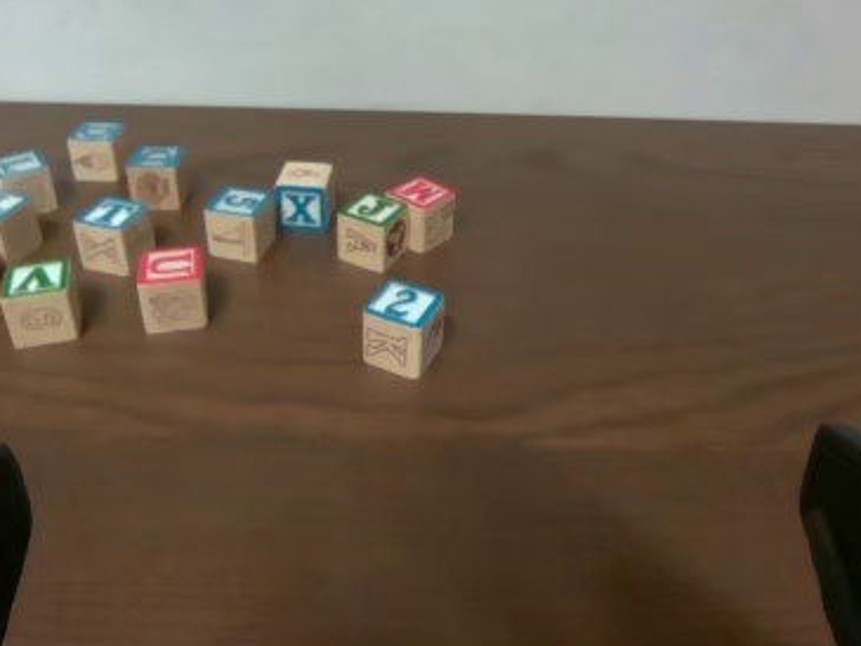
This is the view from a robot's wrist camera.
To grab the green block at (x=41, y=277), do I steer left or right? Left
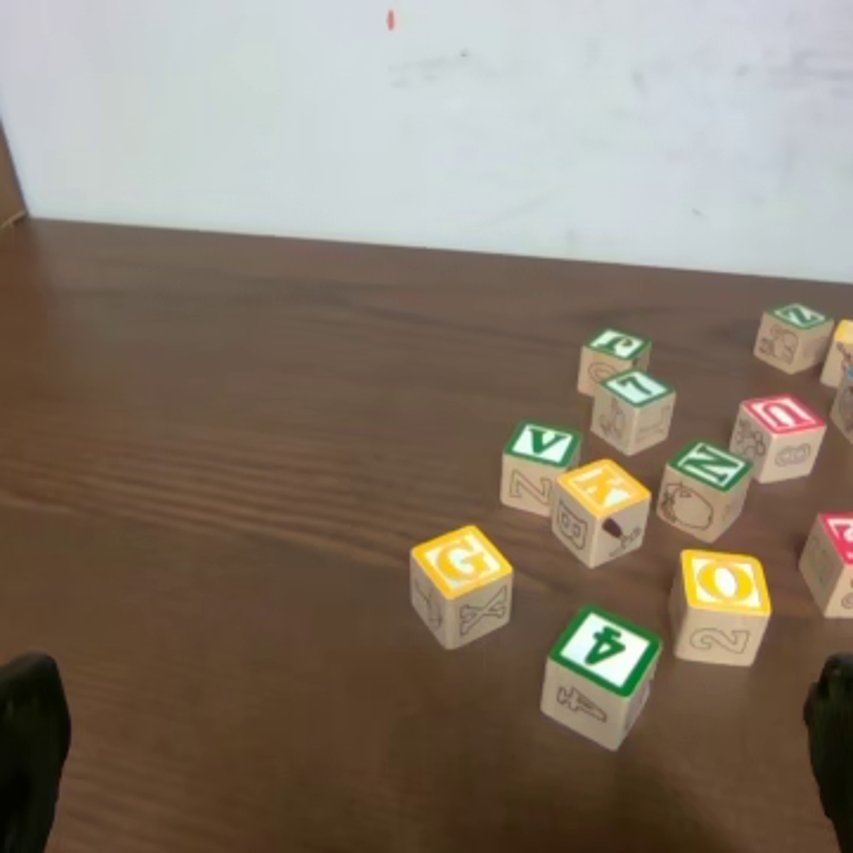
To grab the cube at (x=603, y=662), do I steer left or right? Right
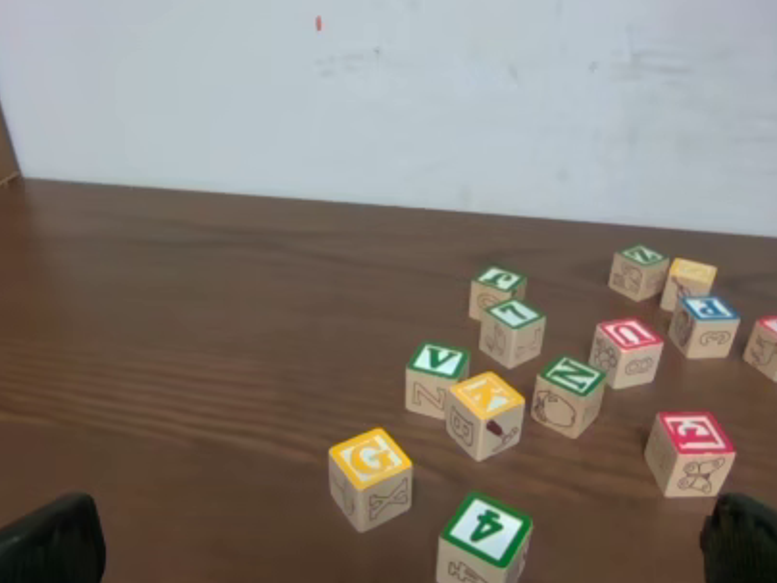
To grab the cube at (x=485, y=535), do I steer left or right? Right
